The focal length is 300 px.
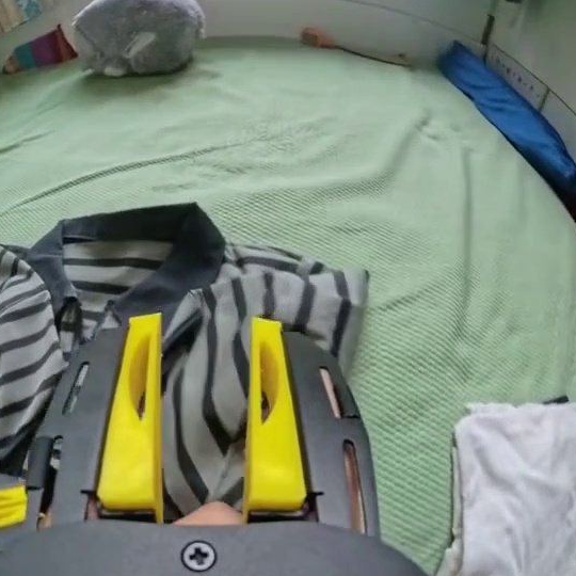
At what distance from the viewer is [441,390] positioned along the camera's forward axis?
0.272 m

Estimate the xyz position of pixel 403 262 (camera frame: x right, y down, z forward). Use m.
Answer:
(0.139, -0.032, 0.352)

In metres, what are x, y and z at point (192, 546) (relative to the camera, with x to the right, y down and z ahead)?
(-0.014, 0.045, 0.037)

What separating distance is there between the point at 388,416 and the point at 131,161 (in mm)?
507

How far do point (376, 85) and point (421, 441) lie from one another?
0.783 m

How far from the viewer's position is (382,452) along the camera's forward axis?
0.233m

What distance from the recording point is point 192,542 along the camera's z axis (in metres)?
0.038

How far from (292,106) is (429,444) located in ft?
2.006

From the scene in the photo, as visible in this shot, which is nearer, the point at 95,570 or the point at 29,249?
the point at 95,570

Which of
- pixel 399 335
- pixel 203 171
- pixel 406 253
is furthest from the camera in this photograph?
pixel 203 171

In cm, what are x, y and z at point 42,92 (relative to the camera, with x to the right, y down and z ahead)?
(-73.3, -69.3, 63.9)

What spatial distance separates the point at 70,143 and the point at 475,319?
0.741 meters

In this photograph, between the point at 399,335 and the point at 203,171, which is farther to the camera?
the point at 203,171

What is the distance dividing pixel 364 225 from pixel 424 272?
9.2 centimetres

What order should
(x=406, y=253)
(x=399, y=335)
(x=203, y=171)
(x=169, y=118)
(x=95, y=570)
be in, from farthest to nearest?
(x=169, y=118) → (x=203, y=171) → (x=406, y=253) → (x=399, y=335) → (x=95, y=570)

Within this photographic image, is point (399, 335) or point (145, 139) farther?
point (145, 139)

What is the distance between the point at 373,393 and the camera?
0.851 feet

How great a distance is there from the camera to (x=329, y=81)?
658 mm

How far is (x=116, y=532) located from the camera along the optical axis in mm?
35

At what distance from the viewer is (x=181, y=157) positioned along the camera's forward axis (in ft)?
1.457

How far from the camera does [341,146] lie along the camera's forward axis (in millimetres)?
488

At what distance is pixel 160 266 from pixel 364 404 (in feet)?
0.824

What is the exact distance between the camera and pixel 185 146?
0.463 meters
